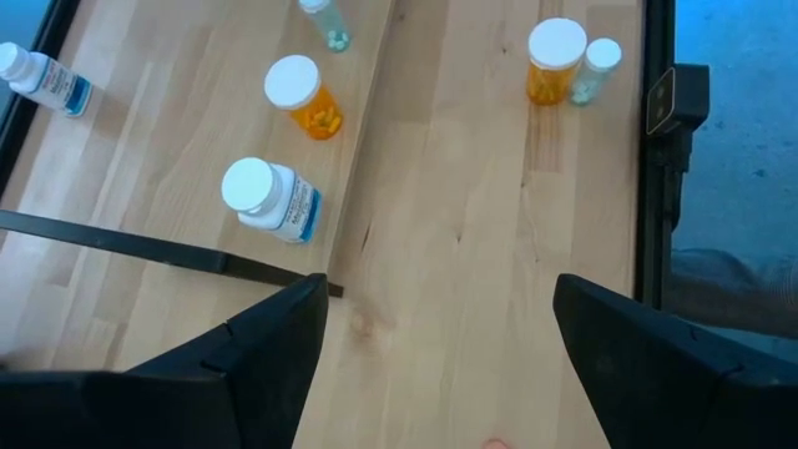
What up/down adjustment of the end effector, in its own frame, centers it on the orange bottle at [294, 89]? I need it in cm. A rough figure will do. Return JSON. Positive means down.

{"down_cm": -5}

How far up or down in the gripper frame must the TCP shift to be aligned with the small white-capped bottle at [333, 31]? I need it in cm. A rough figure will do. Return JSON. Count down as positive.

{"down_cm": -10}

You're trying to reach the small white-capped bottle at [333, 31]. Move left or right? Return JSON.

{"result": "left"}

How much further along its pointing direction must the tool tip go to reach the level of the tiny bottle at [276, 200]? I need it in cm. A rough figure will do. Return JSON.

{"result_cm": 18}

In this wrist-cam shot, is the tiny bottle at [276, 200] right of the fingers? Return JSON.

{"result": false}

Which way must you shift to be aligned with the orange bottle at [294, 89]: left or right? Return JSON.

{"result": "left"}

Tell me how much farther the gripper must advance to line up with the small white-capped bottle at [333, 31]. I need it in cm. A rough figure will do. Return JSON.

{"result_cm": 32}

